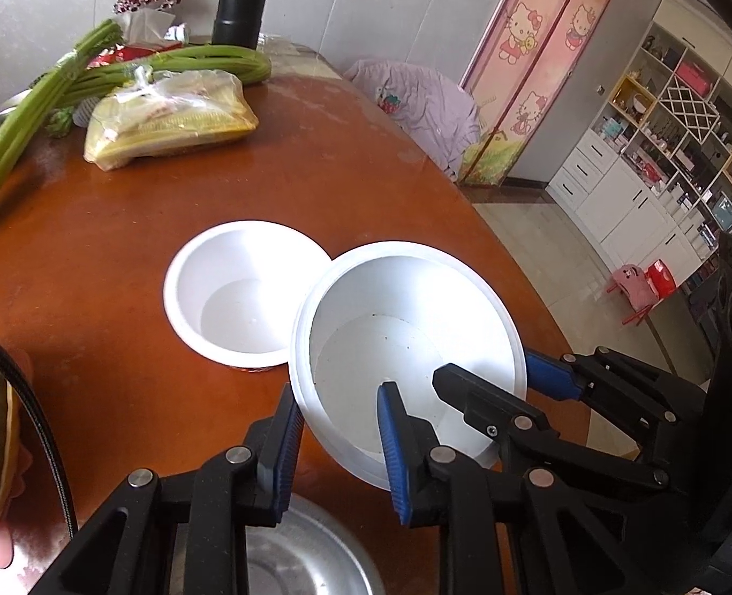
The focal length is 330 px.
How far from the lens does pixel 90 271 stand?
205mm

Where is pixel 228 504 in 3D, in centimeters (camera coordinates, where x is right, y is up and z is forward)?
(-2.9, -4.5, 5.7)

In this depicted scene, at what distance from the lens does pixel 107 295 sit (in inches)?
7.88

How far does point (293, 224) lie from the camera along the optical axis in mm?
305

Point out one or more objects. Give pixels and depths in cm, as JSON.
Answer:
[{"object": "brown table", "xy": [144, 233], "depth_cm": 24.4}]

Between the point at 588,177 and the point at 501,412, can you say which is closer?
the point at 501,412

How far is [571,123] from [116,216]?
9.294 feet

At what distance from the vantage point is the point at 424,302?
0.558ft

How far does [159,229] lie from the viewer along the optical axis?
25.2 cm

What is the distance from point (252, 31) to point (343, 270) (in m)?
0.665

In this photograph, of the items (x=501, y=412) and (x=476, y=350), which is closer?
(x=501, y=412)

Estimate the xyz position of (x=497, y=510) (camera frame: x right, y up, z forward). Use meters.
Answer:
(0.034, -0.052, 0.065)

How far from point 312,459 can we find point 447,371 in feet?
0.369

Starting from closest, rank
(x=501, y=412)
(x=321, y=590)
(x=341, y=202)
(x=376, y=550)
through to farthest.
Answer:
1. (x=501, y=412)
2. (x=321, y=590)
3. (x=376, y=550)
4. (x=341, y=202)

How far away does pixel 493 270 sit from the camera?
364mm

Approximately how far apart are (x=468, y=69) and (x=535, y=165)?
134.8 cm

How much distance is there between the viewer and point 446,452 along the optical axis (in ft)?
0.259

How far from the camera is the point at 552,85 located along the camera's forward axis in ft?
4.889
